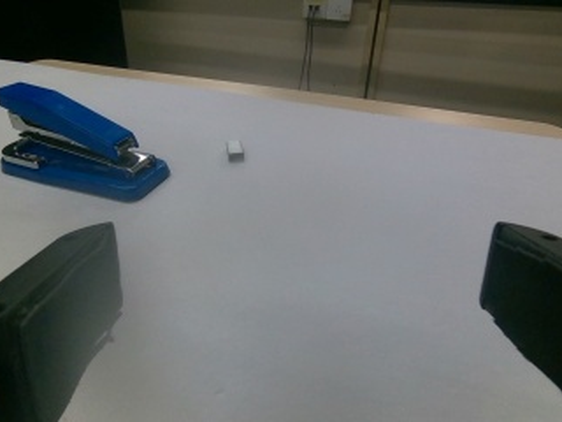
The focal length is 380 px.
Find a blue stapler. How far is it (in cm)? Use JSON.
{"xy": [74, 153], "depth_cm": 27.9}
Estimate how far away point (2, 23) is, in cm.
93.1
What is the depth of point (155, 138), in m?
0.351
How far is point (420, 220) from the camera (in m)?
0.247
